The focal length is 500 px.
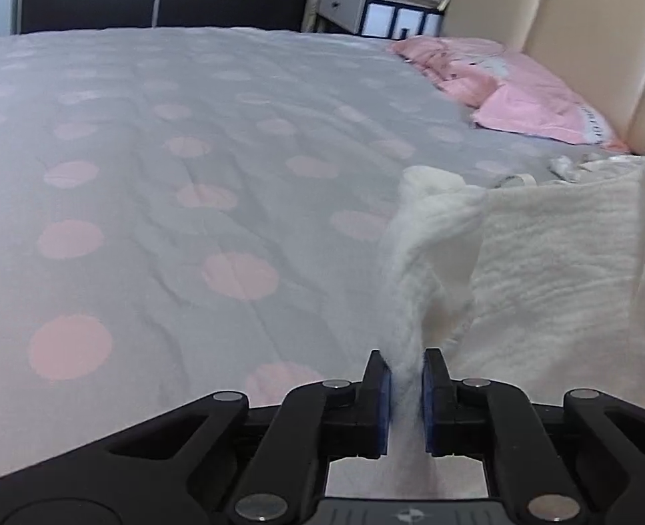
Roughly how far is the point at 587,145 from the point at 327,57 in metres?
0.705

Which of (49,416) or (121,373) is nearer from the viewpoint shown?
(49,416)

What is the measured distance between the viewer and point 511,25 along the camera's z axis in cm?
138.2

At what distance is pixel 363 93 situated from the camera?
3.406 ft

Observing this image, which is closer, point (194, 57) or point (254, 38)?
point (194, 57)

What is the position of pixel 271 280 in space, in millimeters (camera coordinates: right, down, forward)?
(-49, 17, 475)

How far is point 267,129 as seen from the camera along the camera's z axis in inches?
30.87

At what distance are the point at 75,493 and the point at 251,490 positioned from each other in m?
0.027

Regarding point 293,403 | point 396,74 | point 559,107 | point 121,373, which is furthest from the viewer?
point 396,74

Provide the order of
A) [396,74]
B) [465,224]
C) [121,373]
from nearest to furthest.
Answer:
[465,224] → [121,373] → [396,74]

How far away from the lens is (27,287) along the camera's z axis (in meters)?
0.403

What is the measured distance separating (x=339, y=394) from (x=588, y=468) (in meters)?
0.055

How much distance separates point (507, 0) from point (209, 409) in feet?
5.464

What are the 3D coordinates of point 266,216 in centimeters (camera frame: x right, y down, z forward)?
(-6.4, -5.1, 56.7)

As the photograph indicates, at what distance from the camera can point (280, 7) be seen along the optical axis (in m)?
2.208

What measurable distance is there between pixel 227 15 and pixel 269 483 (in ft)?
8.014

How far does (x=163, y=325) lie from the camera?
0.403 m

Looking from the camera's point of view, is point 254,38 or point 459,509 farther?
point 254,38

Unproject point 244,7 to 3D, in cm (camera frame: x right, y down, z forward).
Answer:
(-41.3, -119.9, 214.7)

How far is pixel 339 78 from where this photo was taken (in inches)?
43.45

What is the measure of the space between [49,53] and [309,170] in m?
0.807

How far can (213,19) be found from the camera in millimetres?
2137

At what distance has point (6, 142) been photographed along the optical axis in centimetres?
61.9
